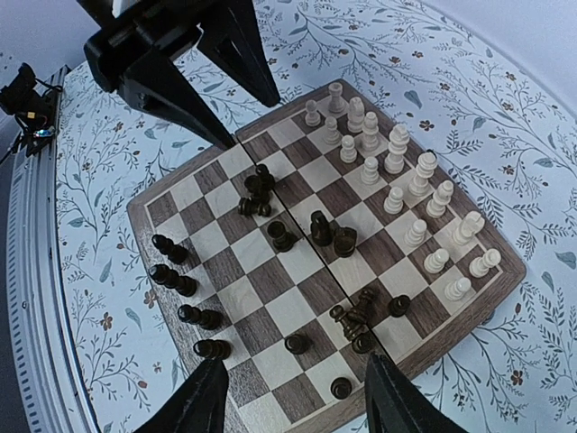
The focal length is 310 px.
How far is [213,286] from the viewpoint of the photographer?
0.816ft

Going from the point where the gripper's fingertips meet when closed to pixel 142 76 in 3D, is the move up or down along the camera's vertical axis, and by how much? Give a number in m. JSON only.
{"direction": "up", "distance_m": 0.121}

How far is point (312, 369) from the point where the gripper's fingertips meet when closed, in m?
0.131

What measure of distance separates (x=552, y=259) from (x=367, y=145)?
0.736 feet

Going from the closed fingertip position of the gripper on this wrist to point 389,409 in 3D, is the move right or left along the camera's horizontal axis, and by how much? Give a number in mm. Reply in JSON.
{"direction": "right", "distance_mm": 26}

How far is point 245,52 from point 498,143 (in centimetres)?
29.5

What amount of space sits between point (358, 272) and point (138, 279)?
0.721 feet

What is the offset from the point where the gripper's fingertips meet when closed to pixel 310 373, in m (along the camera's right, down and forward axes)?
(0.014, 0.066, 0.113)

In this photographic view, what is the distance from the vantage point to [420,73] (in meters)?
0.355

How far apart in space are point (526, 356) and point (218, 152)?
36.1cm

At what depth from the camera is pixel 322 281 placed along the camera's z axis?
236 millimetres

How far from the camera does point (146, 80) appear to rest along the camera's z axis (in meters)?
0.134

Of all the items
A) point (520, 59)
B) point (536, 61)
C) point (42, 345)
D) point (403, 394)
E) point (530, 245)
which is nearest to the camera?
point (403, 394)

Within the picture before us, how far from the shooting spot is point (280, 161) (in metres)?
0.292

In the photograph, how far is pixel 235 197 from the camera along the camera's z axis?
28.2 cm

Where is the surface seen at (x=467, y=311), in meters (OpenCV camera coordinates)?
(0.139, 0.076, 0.205)

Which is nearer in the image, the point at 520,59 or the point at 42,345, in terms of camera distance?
the point at 42,345

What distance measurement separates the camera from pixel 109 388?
0.241 meters

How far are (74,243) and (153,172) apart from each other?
14.1cm

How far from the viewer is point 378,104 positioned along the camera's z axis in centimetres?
34.0

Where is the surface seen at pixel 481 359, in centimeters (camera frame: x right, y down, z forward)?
(16.3, 12.3, 20.7)

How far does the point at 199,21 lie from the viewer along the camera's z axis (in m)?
0.146

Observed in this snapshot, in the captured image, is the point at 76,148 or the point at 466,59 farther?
the point at 76,148

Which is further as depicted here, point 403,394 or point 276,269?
point 276,269

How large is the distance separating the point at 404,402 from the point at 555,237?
302mm

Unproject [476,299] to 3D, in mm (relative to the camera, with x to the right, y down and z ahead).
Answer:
(148, 67, 208)

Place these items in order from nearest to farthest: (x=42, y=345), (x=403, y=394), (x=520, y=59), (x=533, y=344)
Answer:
1. (x=403, y=394)
2. (x=533, y=344)
3. (x=42, y=345)
4. (x=520, y=59)
